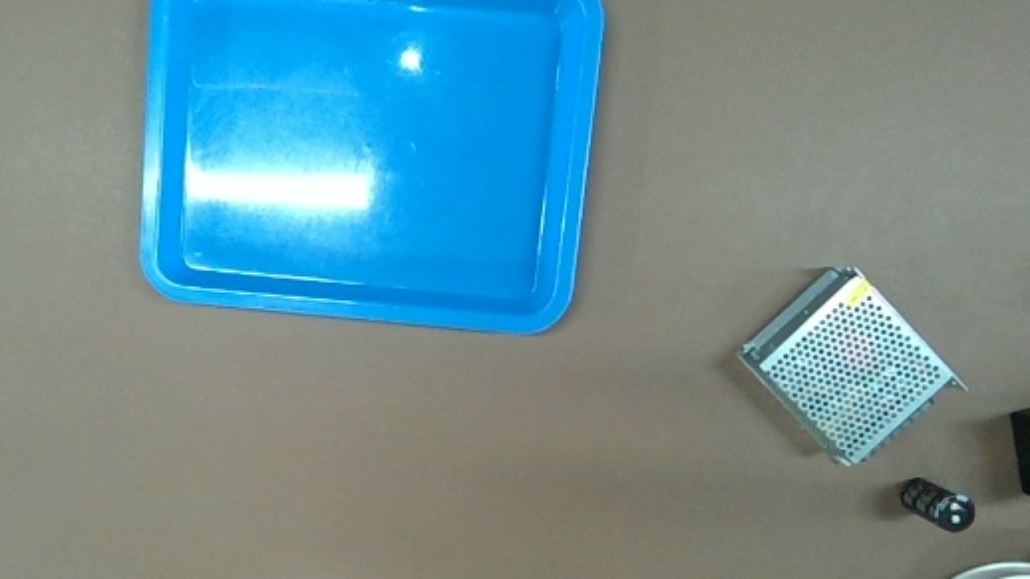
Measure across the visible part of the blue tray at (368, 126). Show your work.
Actual size ≈ 33.2 cm
Edges: (148, 119), (586, 155)
Apparent size = √((586 - 148)² + (155 - 119)²) = 439 px
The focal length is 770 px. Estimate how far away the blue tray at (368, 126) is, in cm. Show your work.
Distance = focal length · actual size / apparent size = 770 · 33.2 / 439 = 58.2 cm
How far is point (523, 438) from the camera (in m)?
0.63
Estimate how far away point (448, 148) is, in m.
0.60
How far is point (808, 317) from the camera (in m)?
0.57
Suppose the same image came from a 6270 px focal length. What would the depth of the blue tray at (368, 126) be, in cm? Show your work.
Distance = focal length · actual size / apparent size = 6270 · 33.2 / 439 = 474.2 cm
